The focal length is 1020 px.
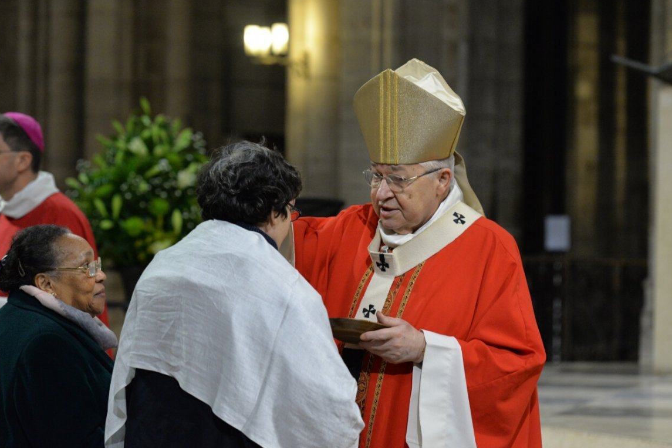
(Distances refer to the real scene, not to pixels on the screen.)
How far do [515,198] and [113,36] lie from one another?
5.96 meters

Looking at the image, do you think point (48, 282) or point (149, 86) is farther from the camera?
point (149, 86)

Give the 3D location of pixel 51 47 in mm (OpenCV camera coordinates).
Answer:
(-3311, -2055, 11844)

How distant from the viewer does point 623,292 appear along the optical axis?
475 inches

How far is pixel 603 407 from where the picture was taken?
5699mm

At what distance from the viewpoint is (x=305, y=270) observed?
10.5 feet

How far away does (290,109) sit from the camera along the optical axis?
11466 mm

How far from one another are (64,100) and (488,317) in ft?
32.0

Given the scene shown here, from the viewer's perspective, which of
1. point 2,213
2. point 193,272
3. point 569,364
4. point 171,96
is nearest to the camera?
point 193,272

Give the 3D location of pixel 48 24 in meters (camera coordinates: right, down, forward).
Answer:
(-3.36, -2.32, 11.88)

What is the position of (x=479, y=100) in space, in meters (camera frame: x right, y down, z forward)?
(1.99, -1.71, 14.16)

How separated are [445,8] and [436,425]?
30.3 ft

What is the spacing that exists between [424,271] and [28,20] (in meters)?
10.2

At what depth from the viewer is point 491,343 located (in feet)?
9.12

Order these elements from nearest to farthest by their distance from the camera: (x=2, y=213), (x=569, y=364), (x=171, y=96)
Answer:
(x=2, y=213) → (x=569, y=364) → (x=171, y=96)

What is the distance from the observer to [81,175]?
5.55m

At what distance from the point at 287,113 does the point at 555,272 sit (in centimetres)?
352

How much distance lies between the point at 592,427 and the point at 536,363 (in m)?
2.24

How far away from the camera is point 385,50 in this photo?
1076 centimetres

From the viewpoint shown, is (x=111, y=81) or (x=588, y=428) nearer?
(x=588, y=428)

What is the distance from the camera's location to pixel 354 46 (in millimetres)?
10810

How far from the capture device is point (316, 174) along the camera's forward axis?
36.8 ft
